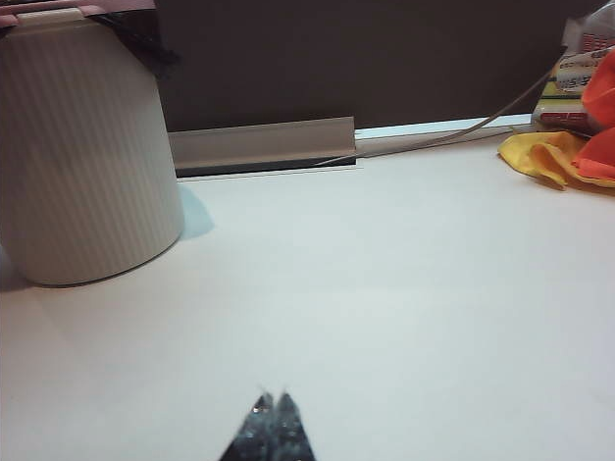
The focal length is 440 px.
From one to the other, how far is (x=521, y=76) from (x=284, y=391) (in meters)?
0.675

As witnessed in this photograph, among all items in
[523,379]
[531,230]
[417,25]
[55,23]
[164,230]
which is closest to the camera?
[523,379]

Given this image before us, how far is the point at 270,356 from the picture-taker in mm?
339

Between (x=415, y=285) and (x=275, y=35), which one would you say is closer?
(x=415, y=285)

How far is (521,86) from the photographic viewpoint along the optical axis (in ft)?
2.445

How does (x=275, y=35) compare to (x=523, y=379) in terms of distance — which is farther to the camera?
(x=275, y=35)

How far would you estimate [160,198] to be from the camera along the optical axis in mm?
499

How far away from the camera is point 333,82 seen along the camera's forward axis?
766 mm

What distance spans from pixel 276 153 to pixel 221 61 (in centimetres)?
17.8

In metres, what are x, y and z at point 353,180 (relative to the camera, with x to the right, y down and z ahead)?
(0.066, -0.071, 0.640)

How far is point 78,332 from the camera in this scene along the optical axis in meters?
0.397

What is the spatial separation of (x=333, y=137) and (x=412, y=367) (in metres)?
0.529

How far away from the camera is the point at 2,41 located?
1.134 feet

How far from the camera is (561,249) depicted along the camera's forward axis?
0.418 m

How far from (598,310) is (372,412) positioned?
0.648ft

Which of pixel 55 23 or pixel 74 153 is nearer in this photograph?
pixel 55 23

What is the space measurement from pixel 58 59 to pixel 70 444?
29.6 cm

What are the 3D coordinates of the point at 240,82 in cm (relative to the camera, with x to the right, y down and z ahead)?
(-11.6, -25.6, 77.7)

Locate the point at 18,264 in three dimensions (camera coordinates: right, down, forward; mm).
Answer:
(-300, 35, 469)

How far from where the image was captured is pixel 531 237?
0.445 meters

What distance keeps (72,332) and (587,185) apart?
1.890 ft

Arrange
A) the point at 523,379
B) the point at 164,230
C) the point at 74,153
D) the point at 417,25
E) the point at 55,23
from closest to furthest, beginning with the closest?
1. the point at 523,379
2. the point at 55,23
3. the point at 74,153
4. the point at 164,230
5. the point at 417,25

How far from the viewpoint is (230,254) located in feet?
1.609
